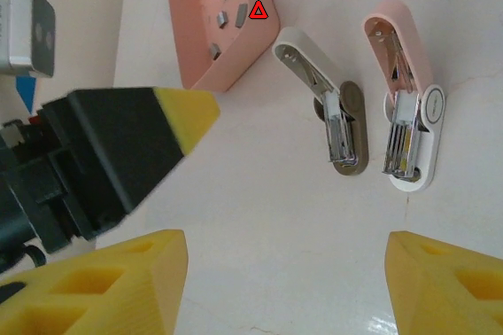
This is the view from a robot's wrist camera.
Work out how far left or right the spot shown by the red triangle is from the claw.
1.0 inches to the left to line up with the spot shown by the red triangle.

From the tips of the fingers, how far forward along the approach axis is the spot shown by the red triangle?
Estimated 10.2 inches.

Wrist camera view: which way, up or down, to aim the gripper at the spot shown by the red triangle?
Move the hand up.

